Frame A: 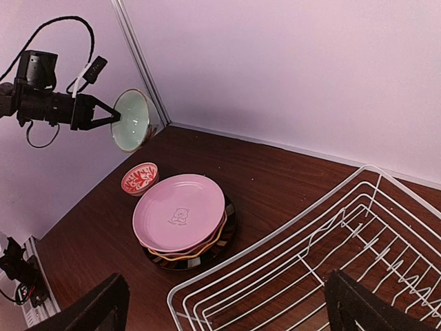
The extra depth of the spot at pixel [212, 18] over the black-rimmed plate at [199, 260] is 4.6 in.
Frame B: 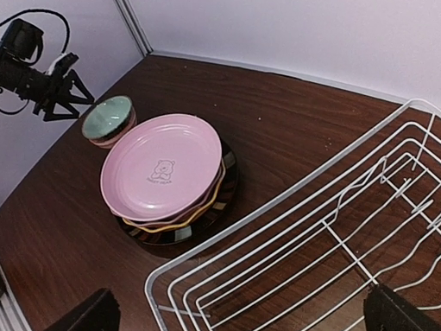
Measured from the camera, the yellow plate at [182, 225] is 15.7 in away.
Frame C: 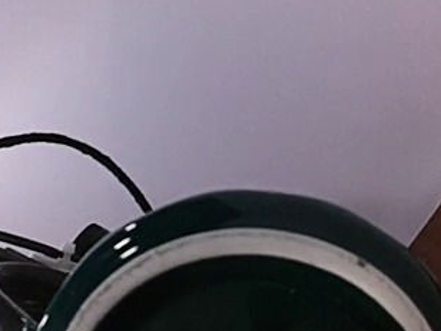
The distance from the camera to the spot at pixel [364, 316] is 2.9 in.
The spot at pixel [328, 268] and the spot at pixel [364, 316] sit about 0.4 in from each other.
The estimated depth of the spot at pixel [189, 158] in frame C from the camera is 29.4 in.
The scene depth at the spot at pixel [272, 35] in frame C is 28.9 in.
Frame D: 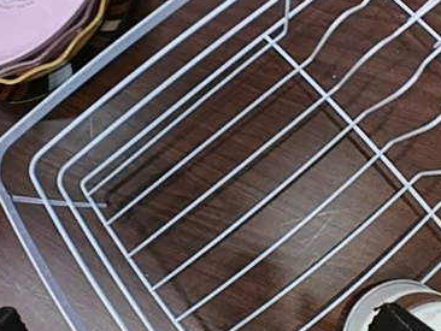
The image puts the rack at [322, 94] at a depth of 12.6 in.
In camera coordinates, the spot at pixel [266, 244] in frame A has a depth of 17.1 in.
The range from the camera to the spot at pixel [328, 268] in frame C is 2.9 in.
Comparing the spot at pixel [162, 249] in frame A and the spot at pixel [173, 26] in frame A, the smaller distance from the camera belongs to the spot at pixel [162, 249] in frame A.
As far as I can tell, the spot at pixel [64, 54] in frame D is 12.9 in from the camera.
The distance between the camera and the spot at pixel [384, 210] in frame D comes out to 11.7 in.
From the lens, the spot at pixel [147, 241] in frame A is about 16.6 in away.
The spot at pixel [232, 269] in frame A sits 16.2 in from the camera.
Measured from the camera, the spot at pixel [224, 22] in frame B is 24.5 in away.
